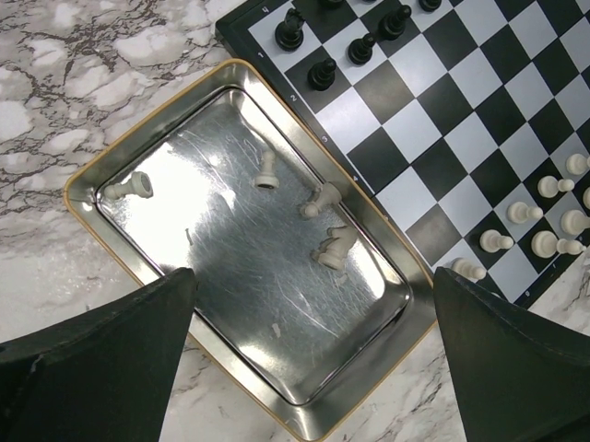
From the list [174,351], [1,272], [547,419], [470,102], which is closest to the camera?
[547,419]

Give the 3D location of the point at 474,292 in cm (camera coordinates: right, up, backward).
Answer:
(5.1, -2.0, -10.8)

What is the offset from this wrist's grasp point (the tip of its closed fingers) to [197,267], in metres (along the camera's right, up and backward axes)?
(-0.066, -0.008, -0.104)

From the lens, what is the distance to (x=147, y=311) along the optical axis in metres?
0.113

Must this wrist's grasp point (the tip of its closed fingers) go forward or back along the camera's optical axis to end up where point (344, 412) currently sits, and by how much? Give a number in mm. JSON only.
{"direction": "forward", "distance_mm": 72}

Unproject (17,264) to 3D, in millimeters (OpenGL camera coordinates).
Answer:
(-156, -25, -240)

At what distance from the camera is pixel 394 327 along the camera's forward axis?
0.266 meters

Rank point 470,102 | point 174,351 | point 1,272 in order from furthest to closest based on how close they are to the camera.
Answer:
point 470,102 → point 1,272 → point 174,351

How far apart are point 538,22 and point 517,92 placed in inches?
2.22

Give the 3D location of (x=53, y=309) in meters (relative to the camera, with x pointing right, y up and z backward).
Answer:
(-0.139, -0.052, -0.243)

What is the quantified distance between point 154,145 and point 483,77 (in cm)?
22.4

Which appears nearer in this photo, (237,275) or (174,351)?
(174,351)

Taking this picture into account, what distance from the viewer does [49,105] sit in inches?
9.54

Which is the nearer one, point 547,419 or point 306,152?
point 547,419

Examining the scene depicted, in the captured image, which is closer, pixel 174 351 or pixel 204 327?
pixel 174 351

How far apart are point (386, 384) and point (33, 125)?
0.275 metres

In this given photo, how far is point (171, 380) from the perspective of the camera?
0.425ft

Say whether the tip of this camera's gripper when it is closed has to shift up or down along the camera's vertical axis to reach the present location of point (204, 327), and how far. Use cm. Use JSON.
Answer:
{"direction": "down", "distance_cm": 4.3}

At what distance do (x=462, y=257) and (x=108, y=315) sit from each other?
23.3cm

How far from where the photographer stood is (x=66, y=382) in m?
0.080

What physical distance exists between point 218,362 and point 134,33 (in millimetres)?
198

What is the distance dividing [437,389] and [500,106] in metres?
0.210

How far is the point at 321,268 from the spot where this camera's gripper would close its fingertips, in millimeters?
117

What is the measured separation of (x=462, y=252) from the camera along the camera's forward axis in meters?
0.268

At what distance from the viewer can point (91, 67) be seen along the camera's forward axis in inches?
9.67

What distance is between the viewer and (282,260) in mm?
261

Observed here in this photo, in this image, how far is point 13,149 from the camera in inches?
9.42
